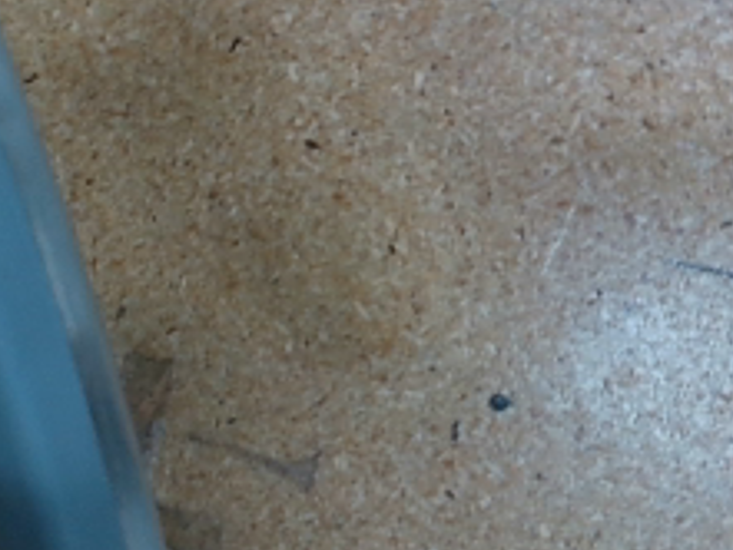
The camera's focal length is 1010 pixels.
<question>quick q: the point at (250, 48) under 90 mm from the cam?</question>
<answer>No.</answer>
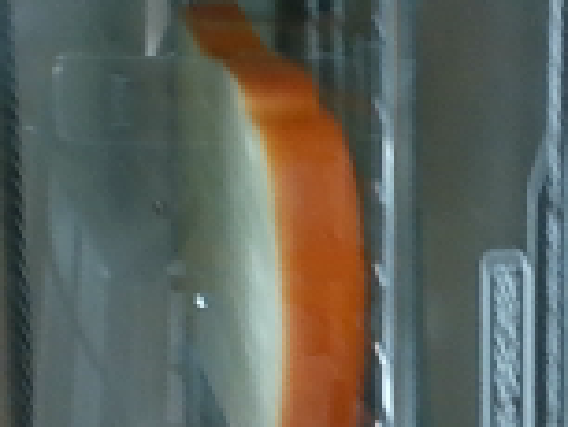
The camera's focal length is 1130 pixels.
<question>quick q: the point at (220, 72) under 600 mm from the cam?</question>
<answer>Yes.</answer>
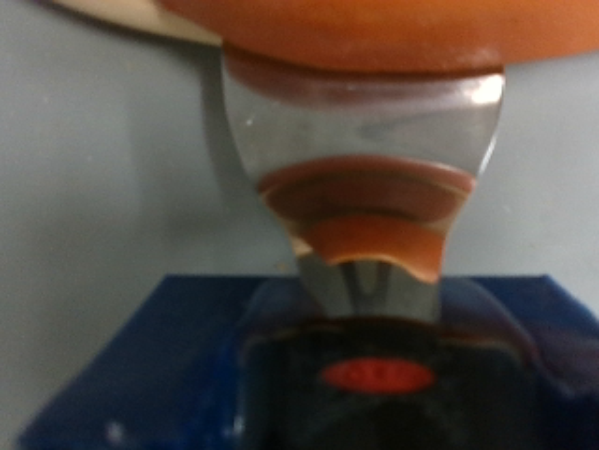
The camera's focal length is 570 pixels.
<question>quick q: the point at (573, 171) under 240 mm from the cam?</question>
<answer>Yes.</answer>
